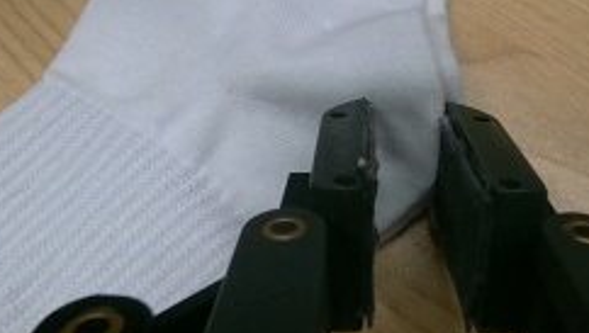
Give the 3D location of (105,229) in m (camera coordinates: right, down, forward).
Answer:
(-0.036, 0.012, 0.110)

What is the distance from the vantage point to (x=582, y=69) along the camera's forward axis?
114 mm

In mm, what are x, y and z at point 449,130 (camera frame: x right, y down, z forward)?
(26, -6, 86)

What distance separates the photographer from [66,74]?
0.445ft

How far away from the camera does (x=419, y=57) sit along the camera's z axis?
0.339 feet

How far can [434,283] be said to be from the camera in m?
0.102

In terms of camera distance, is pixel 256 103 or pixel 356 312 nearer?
pixel 356 312

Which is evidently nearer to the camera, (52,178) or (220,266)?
(220,266)

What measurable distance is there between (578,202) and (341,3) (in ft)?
0.219

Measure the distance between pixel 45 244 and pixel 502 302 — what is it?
93 mm

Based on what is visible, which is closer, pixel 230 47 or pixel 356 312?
pixel 356 312

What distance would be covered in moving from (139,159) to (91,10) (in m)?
0.058

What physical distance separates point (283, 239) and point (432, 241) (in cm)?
4.5

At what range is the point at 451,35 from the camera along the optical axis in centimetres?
12.2

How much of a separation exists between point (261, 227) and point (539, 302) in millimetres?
38

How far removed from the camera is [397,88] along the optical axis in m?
0.101

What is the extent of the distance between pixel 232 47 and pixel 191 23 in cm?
1.5

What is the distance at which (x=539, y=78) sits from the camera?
0.115 m

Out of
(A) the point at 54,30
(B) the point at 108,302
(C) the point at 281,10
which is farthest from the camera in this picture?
(A) the point at 54,30

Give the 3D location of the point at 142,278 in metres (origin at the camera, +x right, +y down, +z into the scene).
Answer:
(-0.026, 0.020, 0.099)

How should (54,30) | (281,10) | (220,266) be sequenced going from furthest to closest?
(54,30) → (281,10) → (220,266)

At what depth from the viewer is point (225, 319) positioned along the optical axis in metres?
0.055

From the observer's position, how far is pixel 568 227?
65 millimetres
